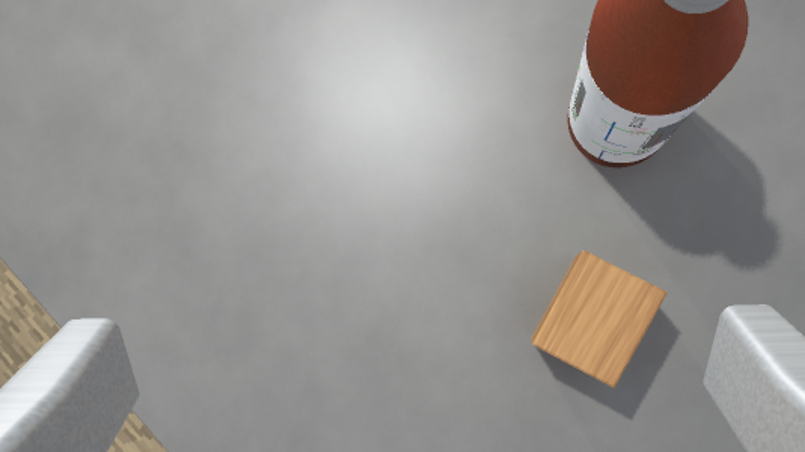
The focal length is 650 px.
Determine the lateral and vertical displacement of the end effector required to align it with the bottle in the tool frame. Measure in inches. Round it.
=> right 4 in, up 1 in
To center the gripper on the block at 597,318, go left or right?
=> right
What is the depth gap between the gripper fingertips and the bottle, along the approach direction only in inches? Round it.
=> 7 in
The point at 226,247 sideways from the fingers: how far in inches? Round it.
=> left 5 in
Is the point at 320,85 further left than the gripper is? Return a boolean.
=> true
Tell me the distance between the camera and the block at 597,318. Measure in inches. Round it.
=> 14 in
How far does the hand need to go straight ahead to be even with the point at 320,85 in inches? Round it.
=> 15 in
